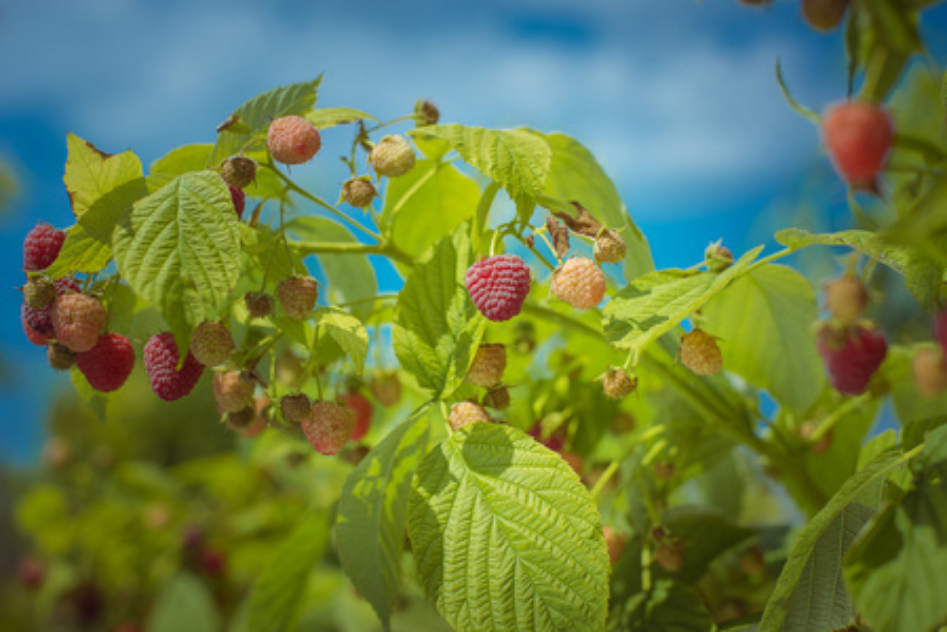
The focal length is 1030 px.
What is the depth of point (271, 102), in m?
0.381
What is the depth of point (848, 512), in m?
0.339
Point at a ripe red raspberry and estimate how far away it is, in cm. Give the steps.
Location: (857, 140)
Edge pixels: (851, 102), (865, 186)
Size in the image = sqrt((865 - 851)**2 + (186 - 102)**2) = 85 px
Real size ~ 2.0 cm
Depth = focal length * real size / size in the image = 1030 * 2.0 / 85 = 24.2 cm
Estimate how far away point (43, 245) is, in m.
0.371
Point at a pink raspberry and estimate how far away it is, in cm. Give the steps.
Location: (167, 367)
Edge pixels: (152, 336), (184, 395)
Size in the image = sqrt((184 - 152)**2 + (395 - 336)**2) = 67 px
Real size ~ 2.4 cm
Depth = focal length * real size / size in the image = 1030 * 2.4 / 67 = 36.9 cm
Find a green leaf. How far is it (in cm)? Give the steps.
Location: (182, 249)
Edge pixels: (178, 342), (190, 173)
Size in the image = sqrt((190 - 178)**2 + (342 - 173)**2) = 169 px
Real size ~ 5.4 cm
Depth = focal length * real size / size in the image = 1030 * 5.4 / 169 = 32.9 cm
